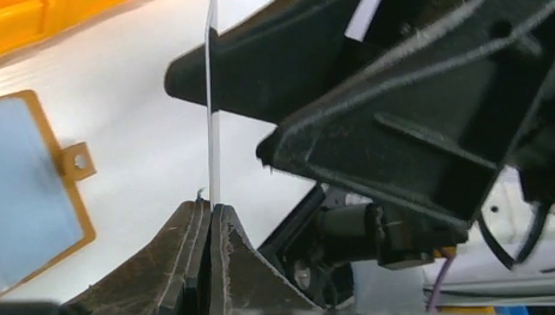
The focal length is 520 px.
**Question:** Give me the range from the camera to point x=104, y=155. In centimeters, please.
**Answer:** ~35.0 centimeters

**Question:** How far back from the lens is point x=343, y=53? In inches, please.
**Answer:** ~9.5 inches

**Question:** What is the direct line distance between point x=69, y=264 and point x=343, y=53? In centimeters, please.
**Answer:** ~20.5 centimeters

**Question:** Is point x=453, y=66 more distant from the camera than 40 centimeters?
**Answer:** No

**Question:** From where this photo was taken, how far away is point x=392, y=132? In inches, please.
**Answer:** ~6.7 inches

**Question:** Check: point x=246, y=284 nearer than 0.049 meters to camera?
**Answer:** No

